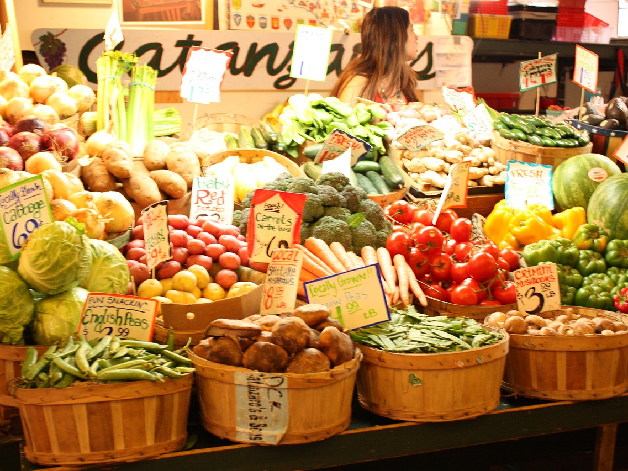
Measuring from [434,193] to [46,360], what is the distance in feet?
9.52

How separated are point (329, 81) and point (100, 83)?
115 inches

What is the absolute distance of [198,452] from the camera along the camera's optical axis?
77.7 inches

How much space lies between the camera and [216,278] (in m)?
2.78

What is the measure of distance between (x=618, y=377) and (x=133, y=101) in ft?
11.0

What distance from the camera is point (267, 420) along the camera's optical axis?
1.94 m

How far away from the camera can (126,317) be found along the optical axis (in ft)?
7.03

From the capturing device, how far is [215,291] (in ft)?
8.76

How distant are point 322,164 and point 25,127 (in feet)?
5.96

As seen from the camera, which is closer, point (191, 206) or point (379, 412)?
point (379, 412)

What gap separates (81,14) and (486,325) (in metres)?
4.92

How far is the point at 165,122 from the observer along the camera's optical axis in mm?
4741

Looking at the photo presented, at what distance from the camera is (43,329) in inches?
87.0

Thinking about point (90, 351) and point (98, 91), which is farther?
point (98, 91)

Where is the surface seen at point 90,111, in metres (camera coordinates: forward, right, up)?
(4.83, -1.73, 0.97)

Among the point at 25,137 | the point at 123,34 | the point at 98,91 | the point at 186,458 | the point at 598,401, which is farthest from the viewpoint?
the point at 123,34

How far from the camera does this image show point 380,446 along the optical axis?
2.14m

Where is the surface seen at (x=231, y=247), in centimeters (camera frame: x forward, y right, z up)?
(290, -39, -6)

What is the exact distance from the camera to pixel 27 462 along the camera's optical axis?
191 centimetres

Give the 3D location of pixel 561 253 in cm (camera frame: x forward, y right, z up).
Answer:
(325, 128, -9)

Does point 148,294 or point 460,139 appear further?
point 460,139

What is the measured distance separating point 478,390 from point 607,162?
2.54 meters

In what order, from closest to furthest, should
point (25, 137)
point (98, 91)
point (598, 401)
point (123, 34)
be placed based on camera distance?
point (598, 401)
point (25, 137)
point (98, 91)
point (123, 34)
